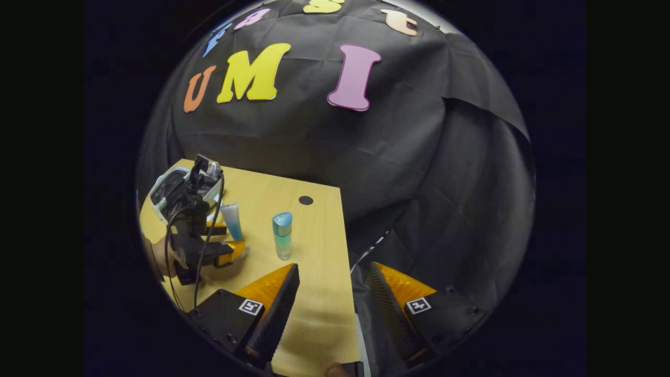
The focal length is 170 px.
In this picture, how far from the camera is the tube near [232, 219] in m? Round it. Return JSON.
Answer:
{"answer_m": 0.36}
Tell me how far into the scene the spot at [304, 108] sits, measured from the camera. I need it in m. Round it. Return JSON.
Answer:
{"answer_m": 0.57}
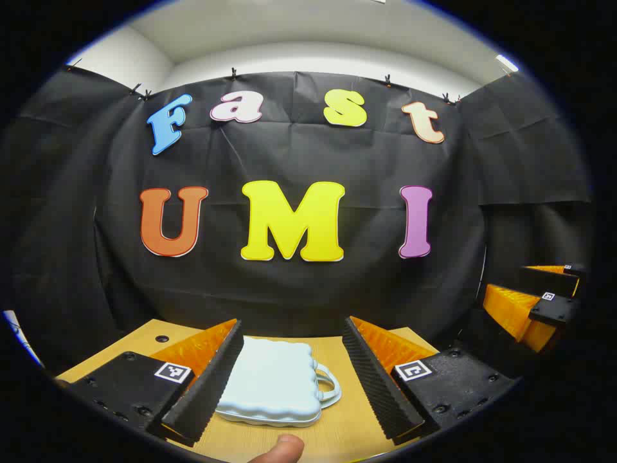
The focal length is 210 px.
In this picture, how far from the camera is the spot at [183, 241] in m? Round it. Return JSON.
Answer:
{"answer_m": 0.61}
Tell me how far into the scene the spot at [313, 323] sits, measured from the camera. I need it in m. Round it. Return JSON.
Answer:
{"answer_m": 0.65}
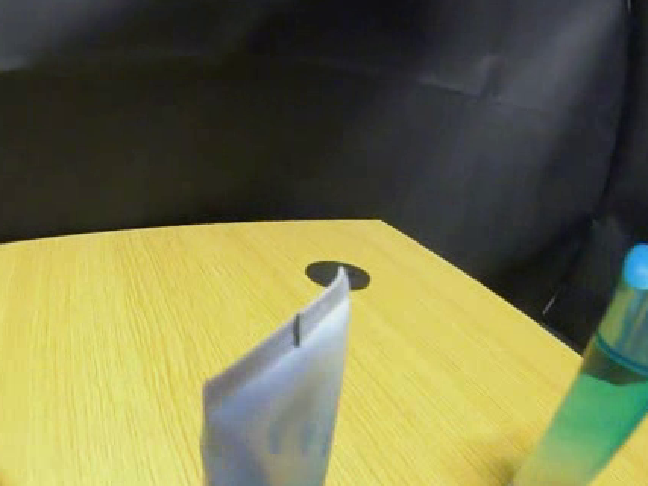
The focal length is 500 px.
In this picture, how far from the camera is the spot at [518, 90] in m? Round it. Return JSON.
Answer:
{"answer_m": 0.55}
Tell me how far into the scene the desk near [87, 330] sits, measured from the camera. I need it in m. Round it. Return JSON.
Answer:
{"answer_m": 0.26}
